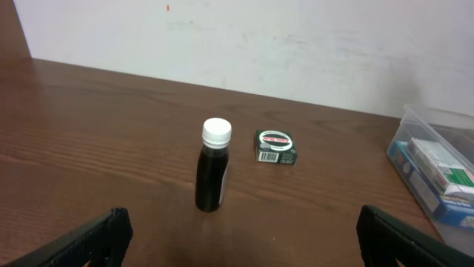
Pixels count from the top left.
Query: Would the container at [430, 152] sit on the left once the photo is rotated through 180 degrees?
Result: yes
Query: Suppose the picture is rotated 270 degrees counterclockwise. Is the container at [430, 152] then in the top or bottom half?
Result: bottom
